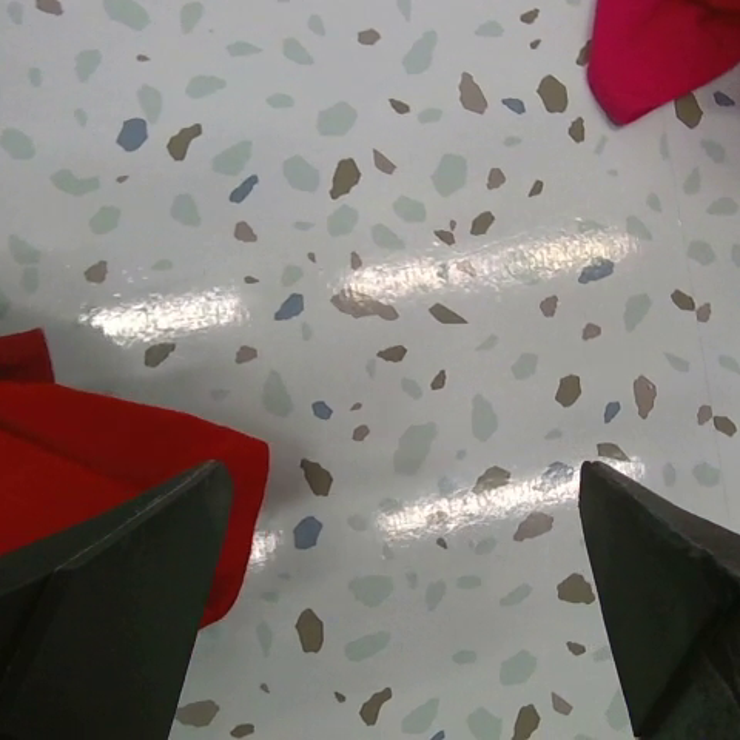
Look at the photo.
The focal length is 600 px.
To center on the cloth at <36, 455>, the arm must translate left.
